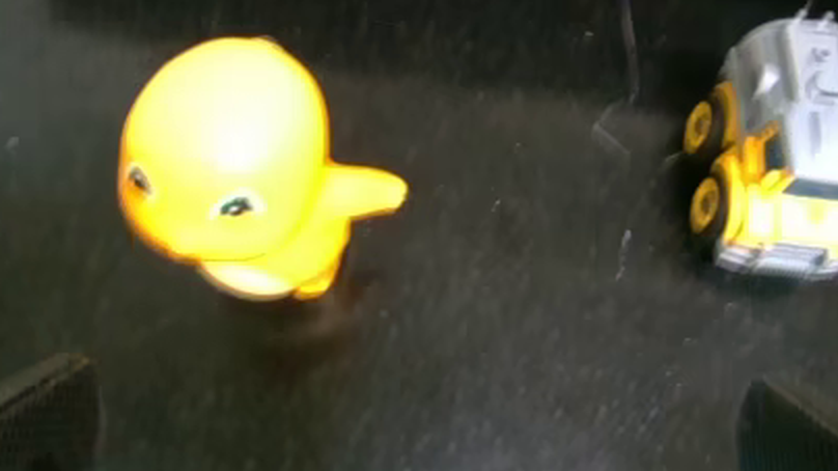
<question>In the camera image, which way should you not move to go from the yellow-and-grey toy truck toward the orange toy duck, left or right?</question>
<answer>right</answer>
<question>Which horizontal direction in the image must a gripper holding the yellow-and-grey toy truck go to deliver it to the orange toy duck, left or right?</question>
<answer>left</answer>
